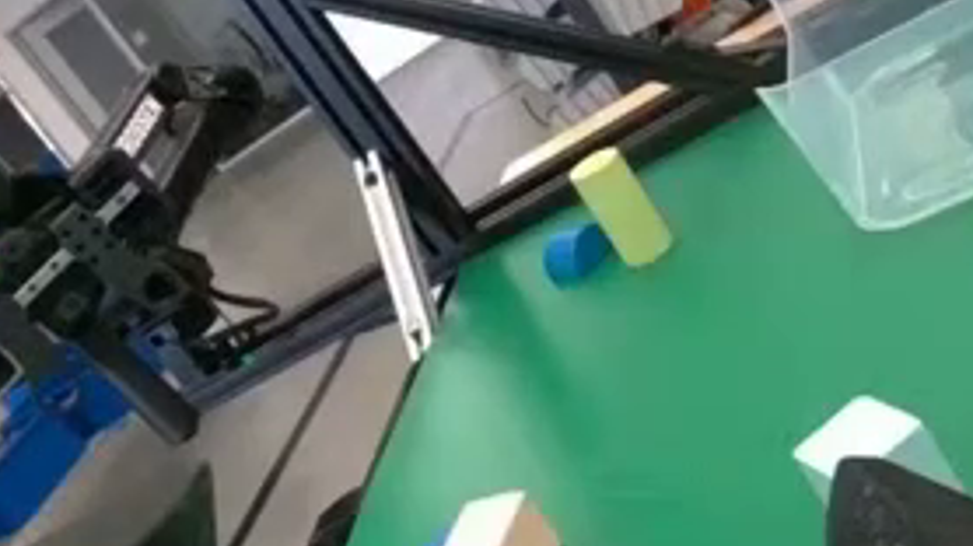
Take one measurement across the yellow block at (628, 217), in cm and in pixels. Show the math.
True size ≈ 6.5 cm
Edge pixels: (588, 156), (656, 258)
Size in pixels = √((656 - 588)² + (258 - 156)²) = 123 px
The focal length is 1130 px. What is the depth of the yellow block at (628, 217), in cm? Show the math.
Distance from the camera = focal length × true size / size in pixels = 1130 × 6.5 / 123 = 59.7 cm
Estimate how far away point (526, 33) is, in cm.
70.8
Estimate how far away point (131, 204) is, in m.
0.755
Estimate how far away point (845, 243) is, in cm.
48.5
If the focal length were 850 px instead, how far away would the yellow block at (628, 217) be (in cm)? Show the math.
Distance from the camera = focal length × true size / size in pixels = 850 × 6.5 / 123 = 44.9 cm
